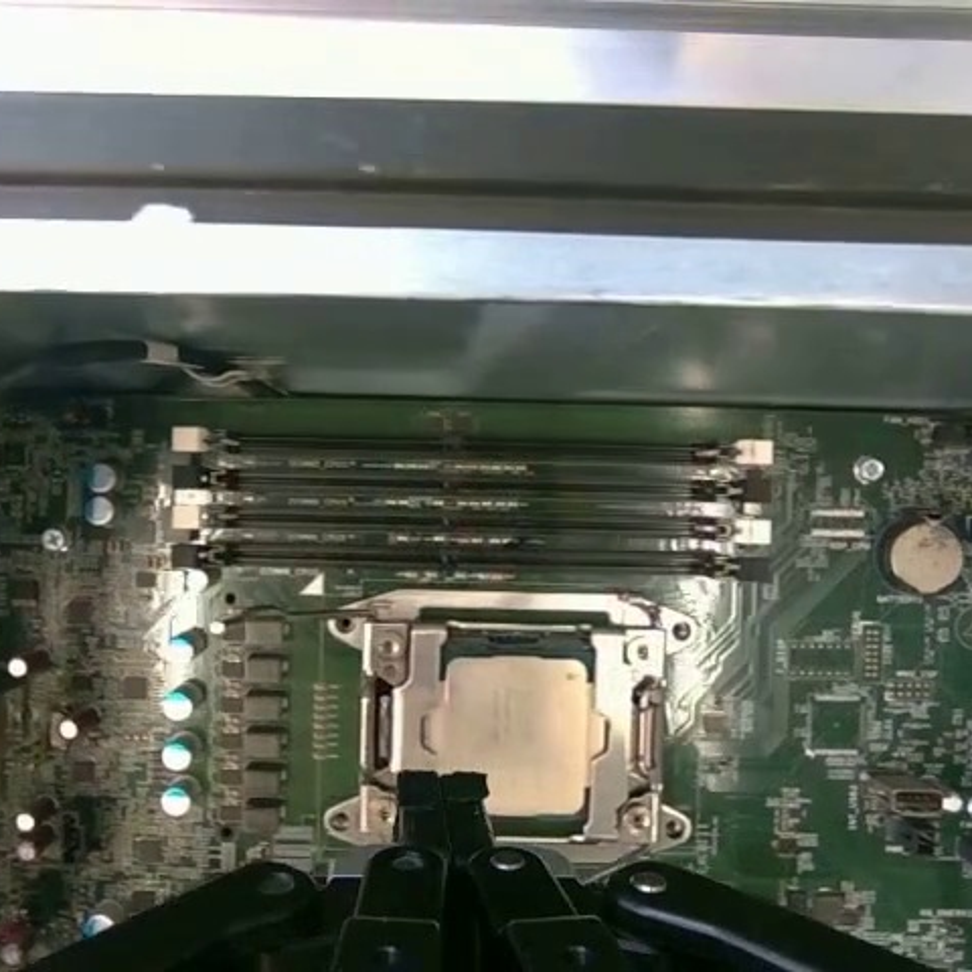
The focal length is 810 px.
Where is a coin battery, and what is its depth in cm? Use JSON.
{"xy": [916, 553], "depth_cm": 21.9}
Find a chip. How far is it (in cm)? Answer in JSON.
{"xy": [513, 717], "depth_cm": 21.7}
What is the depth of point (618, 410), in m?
0.223
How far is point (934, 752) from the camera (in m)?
0.225
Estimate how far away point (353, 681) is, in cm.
22.5
